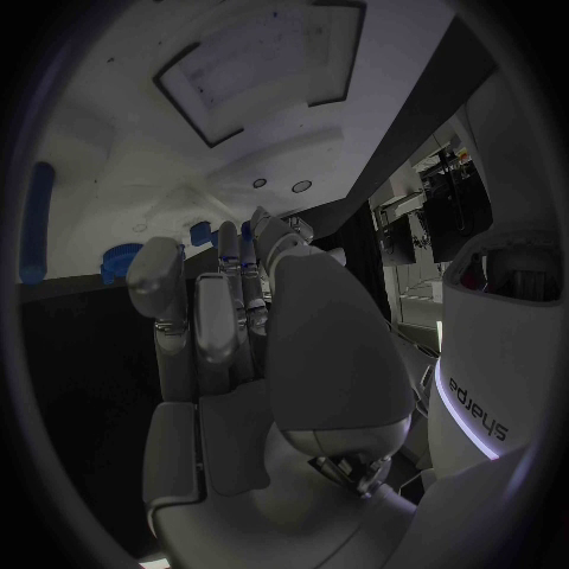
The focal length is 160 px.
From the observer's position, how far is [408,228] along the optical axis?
3.626ft

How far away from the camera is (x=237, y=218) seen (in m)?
0.19

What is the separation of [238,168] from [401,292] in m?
4.62

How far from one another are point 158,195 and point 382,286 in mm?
1678

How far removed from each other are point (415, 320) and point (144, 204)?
15.392 feet

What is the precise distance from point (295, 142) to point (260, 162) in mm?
28

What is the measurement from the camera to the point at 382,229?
4.677ft

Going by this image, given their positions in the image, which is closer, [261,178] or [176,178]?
[176,178]

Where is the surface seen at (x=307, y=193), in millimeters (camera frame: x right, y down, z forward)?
(33, -87, 179)

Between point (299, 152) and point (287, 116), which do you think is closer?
point (287, 116)

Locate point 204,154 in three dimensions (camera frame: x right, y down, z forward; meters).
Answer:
(-0.050, -0.068, 0.083)

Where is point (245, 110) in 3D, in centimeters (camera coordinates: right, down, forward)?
(-1.4, -5.7, 4.9)

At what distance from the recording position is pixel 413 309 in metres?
3.15

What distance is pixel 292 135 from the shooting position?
3.60 inches

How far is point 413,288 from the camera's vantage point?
3.05m

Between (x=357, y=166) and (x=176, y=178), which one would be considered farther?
(x=357, y=166)

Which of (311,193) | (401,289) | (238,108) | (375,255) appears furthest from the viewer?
(401,289)

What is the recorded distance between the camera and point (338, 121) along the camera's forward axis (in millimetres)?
85

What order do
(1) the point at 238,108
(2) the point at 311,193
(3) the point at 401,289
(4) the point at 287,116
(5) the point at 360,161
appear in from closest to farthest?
(1) the point at 238,108
(4) the point at 287,116
(5) the point at 360,161
(2) the point at 311,193
(3) the point at 401,289

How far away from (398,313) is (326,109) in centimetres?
483.3

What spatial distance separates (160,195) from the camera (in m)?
0.10

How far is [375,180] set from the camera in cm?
20.8
